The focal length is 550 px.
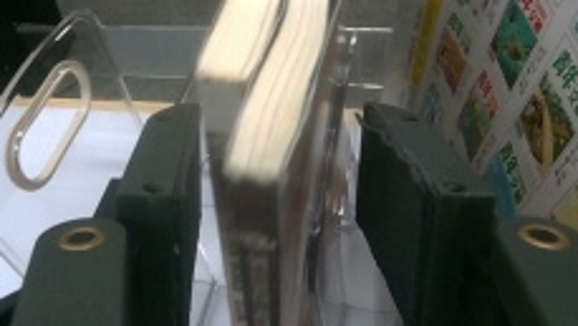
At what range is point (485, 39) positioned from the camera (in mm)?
190

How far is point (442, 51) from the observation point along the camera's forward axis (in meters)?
0.23

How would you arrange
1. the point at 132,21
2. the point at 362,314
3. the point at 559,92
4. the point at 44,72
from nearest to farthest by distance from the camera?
1. the point at 559,92
2. the point at 44,72
3. the point at 362,314
4. the point at 132,21

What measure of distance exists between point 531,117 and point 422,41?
0.09 metres

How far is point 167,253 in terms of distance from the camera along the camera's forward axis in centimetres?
7.4

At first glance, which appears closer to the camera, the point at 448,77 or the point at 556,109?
the point at 556,109

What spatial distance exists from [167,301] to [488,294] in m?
0.04

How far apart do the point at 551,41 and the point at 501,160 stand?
42mm

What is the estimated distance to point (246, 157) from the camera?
0.204 ft

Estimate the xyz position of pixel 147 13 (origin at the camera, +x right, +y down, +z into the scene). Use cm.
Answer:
(-44.8, -47.1, 167.2)

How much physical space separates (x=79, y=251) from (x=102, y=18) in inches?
70.57

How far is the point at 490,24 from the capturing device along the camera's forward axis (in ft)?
0.61

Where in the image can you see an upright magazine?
(283,59)

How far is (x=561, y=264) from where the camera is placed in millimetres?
67

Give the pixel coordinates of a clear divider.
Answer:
(39, 135)

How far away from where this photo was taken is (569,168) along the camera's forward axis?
143mm

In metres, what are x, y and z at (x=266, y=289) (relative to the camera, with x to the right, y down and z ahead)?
(-0.003, 0.018, 0.081)

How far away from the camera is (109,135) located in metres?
0.44

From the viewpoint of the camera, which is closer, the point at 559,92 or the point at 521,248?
the point at 521,248
